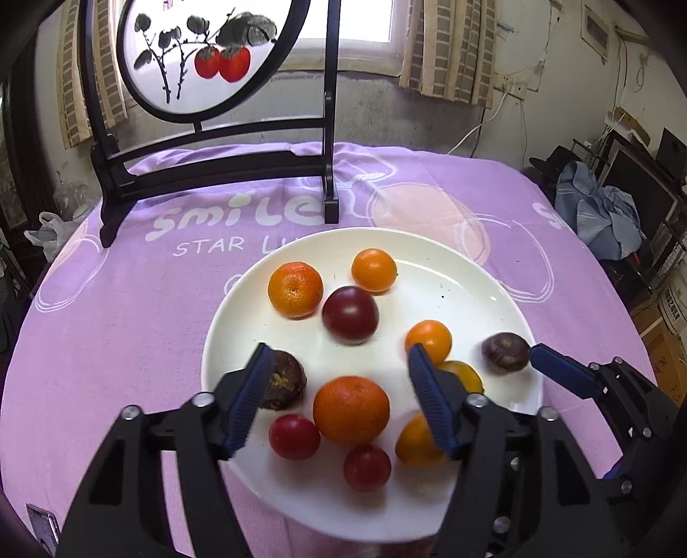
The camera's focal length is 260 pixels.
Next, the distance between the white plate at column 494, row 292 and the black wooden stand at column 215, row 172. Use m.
about 0.365 m
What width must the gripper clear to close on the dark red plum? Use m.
about 0.042 m
